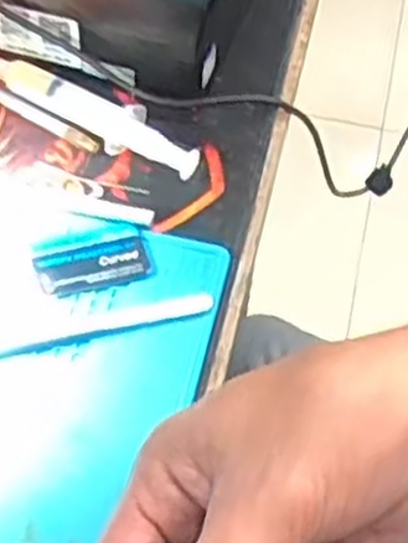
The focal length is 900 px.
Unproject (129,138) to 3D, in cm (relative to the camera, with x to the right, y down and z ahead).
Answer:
(-3.9, -6.9, 48.9)

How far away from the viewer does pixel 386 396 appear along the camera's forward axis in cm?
23.9

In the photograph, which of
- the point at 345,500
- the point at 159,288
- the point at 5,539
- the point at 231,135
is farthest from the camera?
the point at 231,135

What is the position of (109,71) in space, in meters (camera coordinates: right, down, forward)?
(-0.051, -0.108, 0.509)

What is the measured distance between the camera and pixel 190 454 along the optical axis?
0.252 m

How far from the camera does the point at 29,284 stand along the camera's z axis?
437mm

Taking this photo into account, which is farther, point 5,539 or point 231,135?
point 231,135

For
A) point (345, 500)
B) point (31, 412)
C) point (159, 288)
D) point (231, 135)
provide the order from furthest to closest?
point (231, 135), point (159, 288), point (31, 412), point (345, 500)

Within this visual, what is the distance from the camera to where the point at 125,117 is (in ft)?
1.612

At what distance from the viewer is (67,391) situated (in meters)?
0.403

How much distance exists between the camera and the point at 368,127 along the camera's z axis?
1591mm

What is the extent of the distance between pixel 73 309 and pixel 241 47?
215 millimetres

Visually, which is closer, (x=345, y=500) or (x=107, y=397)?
(x=345, y=500)

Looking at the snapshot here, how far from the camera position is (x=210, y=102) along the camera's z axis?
0.507 m

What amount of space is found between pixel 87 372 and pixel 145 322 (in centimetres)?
3.7

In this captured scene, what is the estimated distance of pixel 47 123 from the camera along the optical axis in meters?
0.498

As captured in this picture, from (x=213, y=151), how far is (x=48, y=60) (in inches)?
4.18

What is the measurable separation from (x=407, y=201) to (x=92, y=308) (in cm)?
117.2

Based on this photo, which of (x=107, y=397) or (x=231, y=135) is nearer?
(x=107, y=397)

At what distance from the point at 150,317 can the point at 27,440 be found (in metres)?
0.083

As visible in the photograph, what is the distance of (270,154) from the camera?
0.504 m

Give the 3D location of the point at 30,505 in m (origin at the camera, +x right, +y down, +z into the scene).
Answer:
(-0.071, 0.096, 0.364)

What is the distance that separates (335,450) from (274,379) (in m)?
0.031
